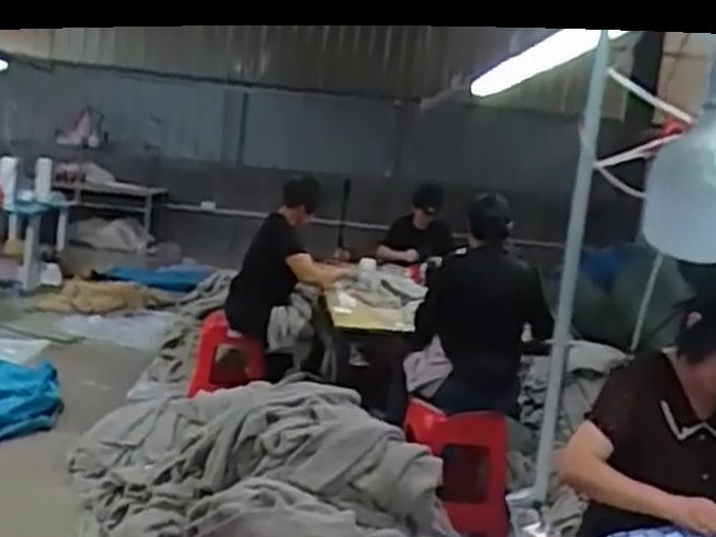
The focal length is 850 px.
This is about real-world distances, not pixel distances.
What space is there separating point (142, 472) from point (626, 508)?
169.2 centimetres

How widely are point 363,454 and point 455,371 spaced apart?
0.63m

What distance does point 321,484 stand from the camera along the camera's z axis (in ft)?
7.41

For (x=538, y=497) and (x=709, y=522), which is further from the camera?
(x=709, y=522)

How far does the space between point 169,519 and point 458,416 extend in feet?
3.36

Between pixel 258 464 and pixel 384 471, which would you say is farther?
pixel 258 464

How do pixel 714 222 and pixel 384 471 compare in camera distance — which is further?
pixel 384 471

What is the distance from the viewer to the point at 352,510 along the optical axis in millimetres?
2209

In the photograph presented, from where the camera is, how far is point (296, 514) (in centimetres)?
211.7

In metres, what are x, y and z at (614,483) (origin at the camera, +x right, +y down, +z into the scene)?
(0.516, 0.432, 1.698)

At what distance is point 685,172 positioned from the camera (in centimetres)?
83.8

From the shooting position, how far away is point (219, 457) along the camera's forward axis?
2419 mm

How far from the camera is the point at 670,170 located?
2.830ft

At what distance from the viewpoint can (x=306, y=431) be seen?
2.37 m

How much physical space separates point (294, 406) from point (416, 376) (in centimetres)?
60.1

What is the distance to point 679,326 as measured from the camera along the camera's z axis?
1.65 m

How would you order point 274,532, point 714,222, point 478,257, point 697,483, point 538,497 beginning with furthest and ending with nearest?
point 478,257
point 274,532
point 697,483
point 538,497
point 714,222

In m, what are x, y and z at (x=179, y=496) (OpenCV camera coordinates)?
(-0.513, 0.655, 2.471)

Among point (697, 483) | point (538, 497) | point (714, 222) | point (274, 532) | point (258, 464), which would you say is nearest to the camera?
point (714, 222)

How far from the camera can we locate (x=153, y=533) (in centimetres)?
233.6

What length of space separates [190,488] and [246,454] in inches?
7.21

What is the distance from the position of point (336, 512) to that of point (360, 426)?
0.26 m

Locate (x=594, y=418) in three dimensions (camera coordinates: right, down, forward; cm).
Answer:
(49.2, 31.2, 175.7)
